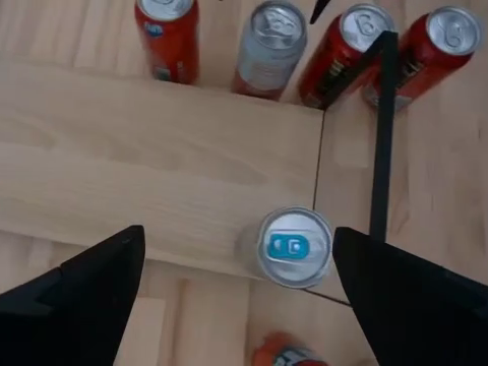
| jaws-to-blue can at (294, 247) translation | right: 1.6 inches / down: 2.1 inches / forward: 3.4 inches |
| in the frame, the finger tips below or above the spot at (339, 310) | above |
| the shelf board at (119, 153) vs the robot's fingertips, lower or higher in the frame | higher |
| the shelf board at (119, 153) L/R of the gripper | left |
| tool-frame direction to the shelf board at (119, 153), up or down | down |
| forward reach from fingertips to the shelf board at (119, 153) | 10.0 inches |
